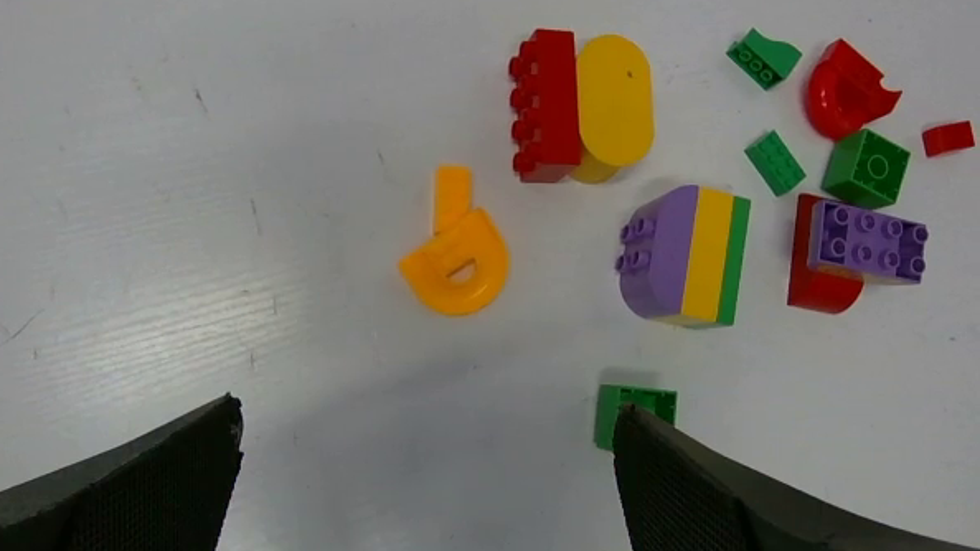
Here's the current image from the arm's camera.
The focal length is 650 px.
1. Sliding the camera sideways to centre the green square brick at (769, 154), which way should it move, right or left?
right
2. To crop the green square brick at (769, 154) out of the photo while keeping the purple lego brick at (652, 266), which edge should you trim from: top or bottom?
top
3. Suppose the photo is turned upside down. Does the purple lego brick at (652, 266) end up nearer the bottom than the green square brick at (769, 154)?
no
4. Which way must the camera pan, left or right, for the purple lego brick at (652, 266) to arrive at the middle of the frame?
right
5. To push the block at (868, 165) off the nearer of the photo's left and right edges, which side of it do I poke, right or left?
left
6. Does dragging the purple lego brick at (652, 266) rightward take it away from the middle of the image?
yes
